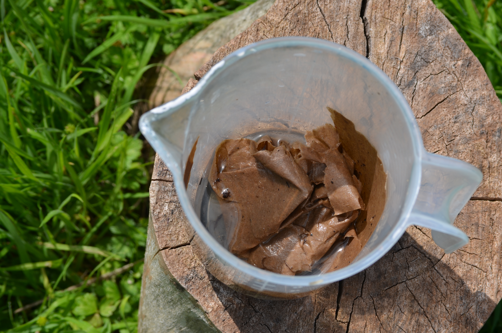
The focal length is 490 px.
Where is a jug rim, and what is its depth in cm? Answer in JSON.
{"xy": [205, 232], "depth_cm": 21.8}
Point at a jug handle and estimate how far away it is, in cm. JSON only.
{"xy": [444, 198], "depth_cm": 23.2}
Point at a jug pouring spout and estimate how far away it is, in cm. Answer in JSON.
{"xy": [169, 129], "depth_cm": 23.2}
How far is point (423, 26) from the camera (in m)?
0.306
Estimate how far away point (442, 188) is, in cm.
23.3
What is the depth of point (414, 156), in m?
0.226
